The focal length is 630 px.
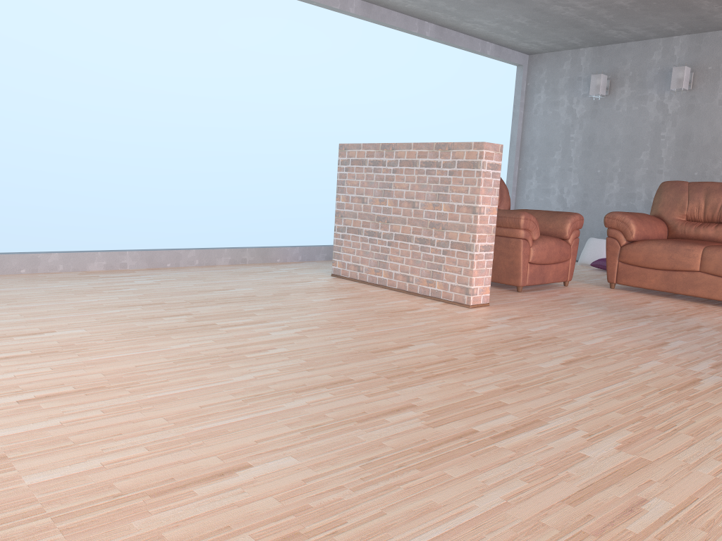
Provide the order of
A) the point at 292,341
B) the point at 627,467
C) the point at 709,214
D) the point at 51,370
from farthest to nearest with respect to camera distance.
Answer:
the point at 709,214, the point at 292,341, the point at 51,370, the point at 627,467

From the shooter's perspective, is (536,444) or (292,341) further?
(292,341)

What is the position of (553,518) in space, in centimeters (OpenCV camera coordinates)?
(45, 58, 146)

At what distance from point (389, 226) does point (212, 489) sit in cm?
321

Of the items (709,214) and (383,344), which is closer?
(383,344)

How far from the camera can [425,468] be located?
66.2 inches

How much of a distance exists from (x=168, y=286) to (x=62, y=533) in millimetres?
2980

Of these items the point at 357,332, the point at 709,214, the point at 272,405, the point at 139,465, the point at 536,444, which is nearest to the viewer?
the point at 139,465

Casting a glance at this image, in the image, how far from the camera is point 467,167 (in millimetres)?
3998

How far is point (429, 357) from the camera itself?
2.79 m

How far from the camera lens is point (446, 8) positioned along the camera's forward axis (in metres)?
5.98

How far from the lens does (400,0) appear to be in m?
5.82

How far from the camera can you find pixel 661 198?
568cm

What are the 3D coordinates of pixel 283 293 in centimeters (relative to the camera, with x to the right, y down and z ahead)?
(-52, 15, 415)

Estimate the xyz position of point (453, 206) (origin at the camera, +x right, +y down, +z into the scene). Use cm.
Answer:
(61, -42, 409)

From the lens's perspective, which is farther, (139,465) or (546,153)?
(546,153)

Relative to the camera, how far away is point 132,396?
2084 mm

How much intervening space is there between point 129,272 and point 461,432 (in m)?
3.37

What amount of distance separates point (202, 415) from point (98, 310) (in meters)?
1.66

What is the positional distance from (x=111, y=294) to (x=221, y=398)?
6.41 ft

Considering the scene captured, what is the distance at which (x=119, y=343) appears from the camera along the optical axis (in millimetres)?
2710

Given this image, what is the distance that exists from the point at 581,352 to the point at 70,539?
245 cm

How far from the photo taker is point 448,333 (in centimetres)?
328
